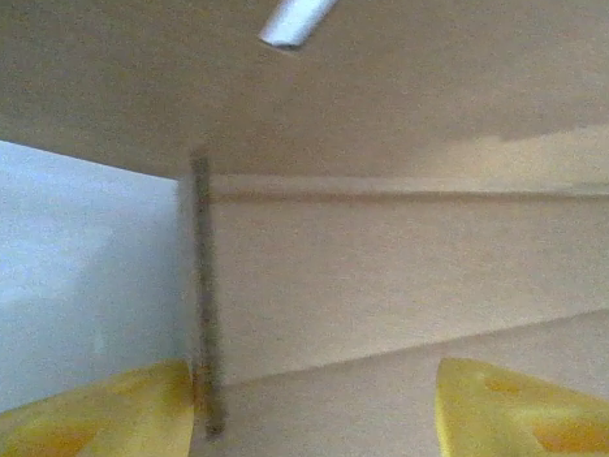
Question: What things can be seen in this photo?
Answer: Two yellow gripper fingers, a thin dark strip, a small white object at the top, a pale bluish-white surface and tan surfaces.

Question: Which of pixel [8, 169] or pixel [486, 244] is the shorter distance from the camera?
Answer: pixel [8, 169]

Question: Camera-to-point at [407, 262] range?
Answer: about 16.8 cm

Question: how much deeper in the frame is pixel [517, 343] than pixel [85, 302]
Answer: about 6.2 cm

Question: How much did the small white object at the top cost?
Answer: The photo can't tell me its price

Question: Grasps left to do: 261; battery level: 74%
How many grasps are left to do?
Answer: 261 grasps

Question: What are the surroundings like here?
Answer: Plain tan surfaces beside a pale bluish-white one

